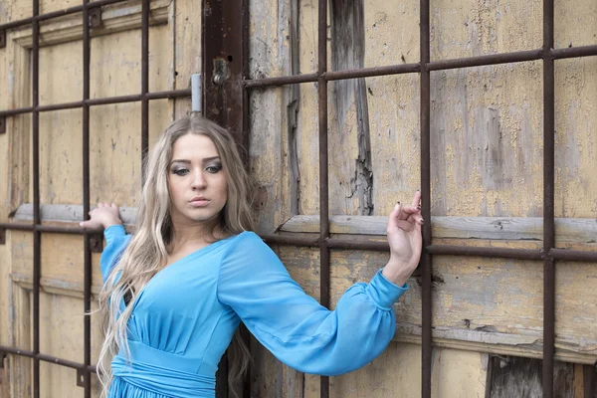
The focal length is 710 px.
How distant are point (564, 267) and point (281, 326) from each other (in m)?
0.58

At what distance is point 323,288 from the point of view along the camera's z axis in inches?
65.0

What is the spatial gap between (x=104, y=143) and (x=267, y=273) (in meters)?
0.84

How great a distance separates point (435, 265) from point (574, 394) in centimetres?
37

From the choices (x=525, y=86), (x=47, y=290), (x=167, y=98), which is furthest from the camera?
(x=47, y=290)

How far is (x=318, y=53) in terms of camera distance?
5.41 ft

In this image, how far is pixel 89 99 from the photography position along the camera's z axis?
208cm

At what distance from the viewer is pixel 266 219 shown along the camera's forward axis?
1.78 m

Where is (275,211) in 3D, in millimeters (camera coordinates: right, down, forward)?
(-58, 31, 1765)

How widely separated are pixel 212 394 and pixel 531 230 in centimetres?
80

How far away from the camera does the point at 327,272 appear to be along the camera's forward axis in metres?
1.65

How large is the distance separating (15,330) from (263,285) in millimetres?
1231

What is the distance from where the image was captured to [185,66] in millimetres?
1916

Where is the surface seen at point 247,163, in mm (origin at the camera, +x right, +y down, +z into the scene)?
(-129, -89, 1802)

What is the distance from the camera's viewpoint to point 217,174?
5.41 ft

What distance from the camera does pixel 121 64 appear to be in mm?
2109

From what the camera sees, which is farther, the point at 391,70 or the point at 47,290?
the point at 47,290

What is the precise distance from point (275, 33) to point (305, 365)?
814 millimetres

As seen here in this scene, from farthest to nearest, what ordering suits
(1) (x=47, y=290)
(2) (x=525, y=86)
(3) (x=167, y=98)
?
(1) (x=47, y=290) → (3) (x=167, y=98) → (2) (x=525, y=86)

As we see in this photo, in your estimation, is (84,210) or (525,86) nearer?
(525,86)

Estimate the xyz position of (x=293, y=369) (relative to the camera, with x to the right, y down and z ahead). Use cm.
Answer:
(-1, 42, 174)

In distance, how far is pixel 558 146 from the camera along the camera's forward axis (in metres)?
1.37

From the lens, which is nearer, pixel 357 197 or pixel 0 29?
pixel 357 197
